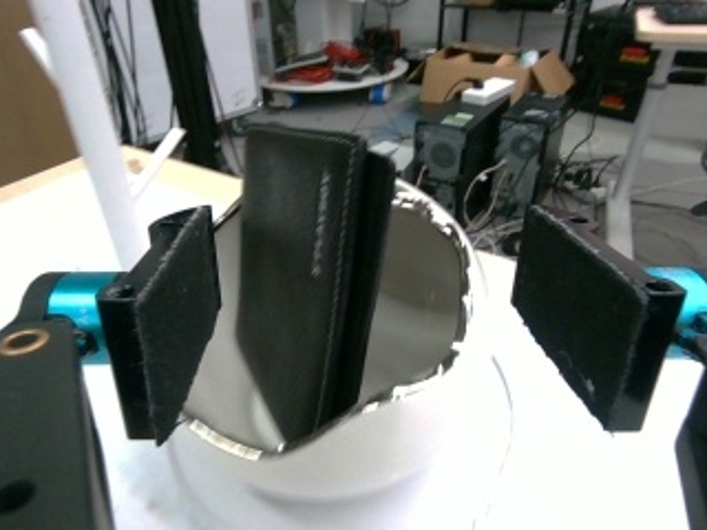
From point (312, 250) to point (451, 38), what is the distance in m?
3.190

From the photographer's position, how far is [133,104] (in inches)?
41.95

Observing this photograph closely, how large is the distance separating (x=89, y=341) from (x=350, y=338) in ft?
0.278

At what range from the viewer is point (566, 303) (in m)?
0.098

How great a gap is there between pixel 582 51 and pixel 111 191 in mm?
2502

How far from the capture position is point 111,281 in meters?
0.079

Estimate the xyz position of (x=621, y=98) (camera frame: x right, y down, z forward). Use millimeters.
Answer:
(1218, -760, 2238)

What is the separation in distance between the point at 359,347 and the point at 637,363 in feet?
0.271

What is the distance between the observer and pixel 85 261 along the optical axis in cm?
35.3

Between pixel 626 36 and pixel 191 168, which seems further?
pixel 626 36

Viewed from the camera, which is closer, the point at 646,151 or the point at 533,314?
the point at 533,314

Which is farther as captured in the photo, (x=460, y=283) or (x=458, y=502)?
(x=458, y=502)

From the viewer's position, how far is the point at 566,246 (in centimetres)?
9.8

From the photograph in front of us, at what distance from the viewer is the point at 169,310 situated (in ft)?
0.266

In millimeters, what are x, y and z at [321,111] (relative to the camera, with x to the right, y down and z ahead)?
(-181, -851, 2650)

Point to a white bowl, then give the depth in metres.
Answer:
(381,464), 0.154 metres

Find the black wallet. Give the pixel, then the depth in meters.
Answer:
(303, 274), 0.158 meters

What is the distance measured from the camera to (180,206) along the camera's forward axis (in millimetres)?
425

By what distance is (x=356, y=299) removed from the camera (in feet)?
0.472
